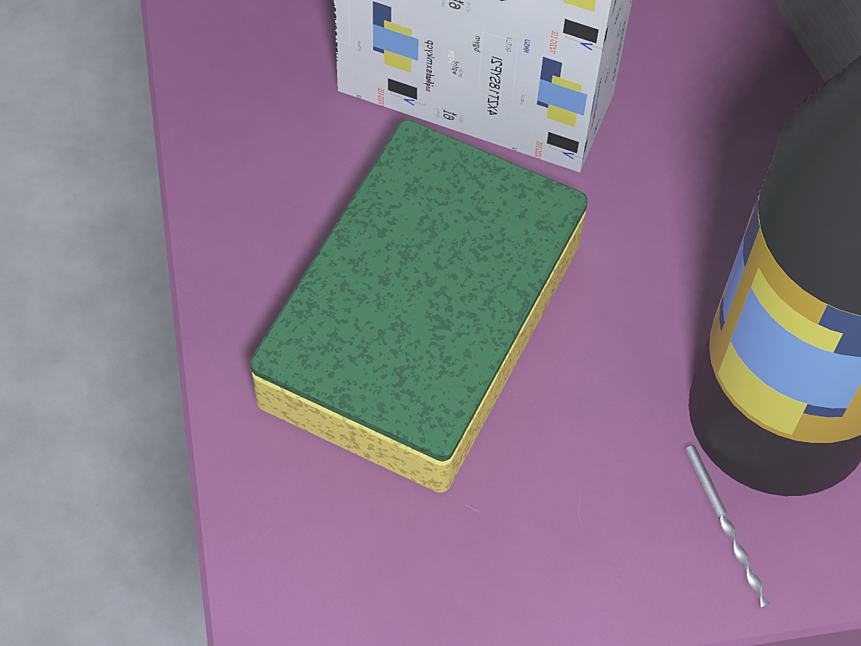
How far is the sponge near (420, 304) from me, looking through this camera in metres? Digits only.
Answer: 0.515
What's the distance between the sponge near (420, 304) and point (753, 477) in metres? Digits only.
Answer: 0.118
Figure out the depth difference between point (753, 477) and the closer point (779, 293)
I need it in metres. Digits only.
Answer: 0.081
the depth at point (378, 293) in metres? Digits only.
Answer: 0.516
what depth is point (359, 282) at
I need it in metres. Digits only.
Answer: 0.518
